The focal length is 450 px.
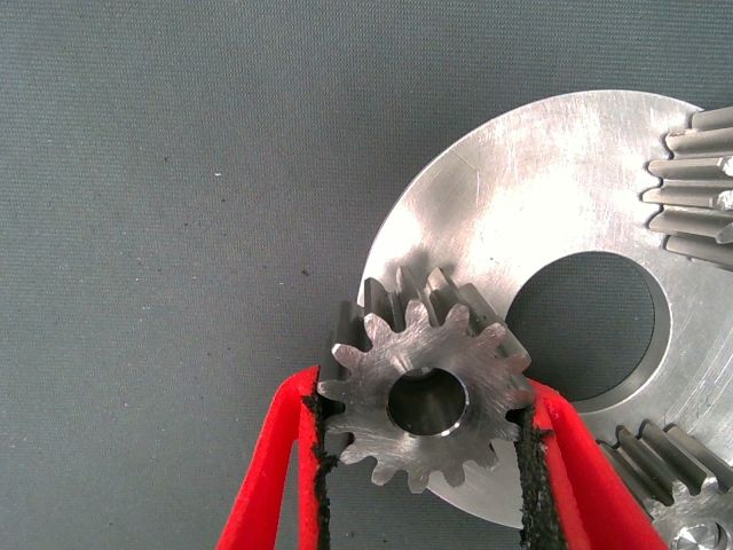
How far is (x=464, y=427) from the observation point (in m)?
0.088

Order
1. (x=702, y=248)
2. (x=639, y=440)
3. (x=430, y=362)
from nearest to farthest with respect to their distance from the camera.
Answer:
1. (x=430, y=362)
2. (x=702, y=248)
3. (x=639, y=440)

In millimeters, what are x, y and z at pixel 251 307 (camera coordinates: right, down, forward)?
(-37, 8, 133)

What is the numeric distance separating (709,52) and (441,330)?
0.365 ft

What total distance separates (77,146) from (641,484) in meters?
0.179

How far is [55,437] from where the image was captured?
0.465ft

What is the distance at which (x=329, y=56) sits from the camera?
0.118 meters

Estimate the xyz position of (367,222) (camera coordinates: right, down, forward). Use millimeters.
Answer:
(-2, -16, 128)

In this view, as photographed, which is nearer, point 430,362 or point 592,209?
point 430,362

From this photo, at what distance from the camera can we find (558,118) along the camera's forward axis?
11.3cm

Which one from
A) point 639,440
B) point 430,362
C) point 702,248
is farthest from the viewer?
point 639,440

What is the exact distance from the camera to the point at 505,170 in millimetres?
116

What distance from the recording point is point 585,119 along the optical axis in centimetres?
11.3

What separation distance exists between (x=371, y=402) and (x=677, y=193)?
89 mm

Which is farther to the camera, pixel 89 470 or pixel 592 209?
pixel 89 470

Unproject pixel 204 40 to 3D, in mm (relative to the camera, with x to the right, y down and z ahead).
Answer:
(-45, -63, 116)

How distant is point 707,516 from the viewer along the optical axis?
11.3 cm

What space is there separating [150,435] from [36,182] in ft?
0.272

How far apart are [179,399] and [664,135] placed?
15.8 centimetres

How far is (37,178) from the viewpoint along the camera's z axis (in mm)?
123

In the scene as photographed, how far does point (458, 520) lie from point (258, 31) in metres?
0.165

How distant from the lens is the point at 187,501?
0.148 metres
